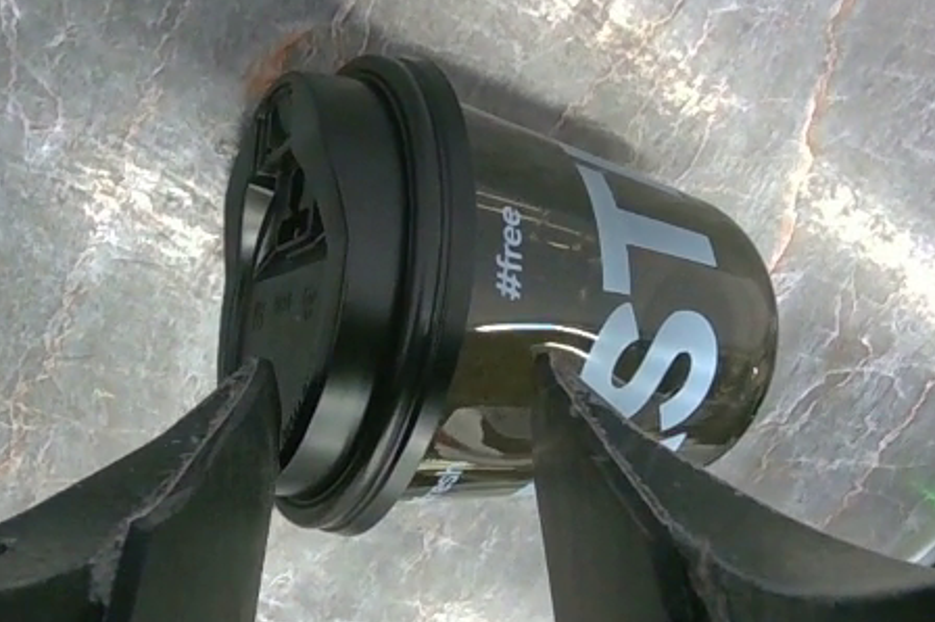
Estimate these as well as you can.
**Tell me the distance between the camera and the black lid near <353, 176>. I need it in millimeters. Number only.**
144

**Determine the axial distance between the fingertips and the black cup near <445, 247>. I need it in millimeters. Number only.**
12

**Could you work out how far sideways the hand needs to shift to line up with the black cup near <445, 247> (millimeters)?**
7 right

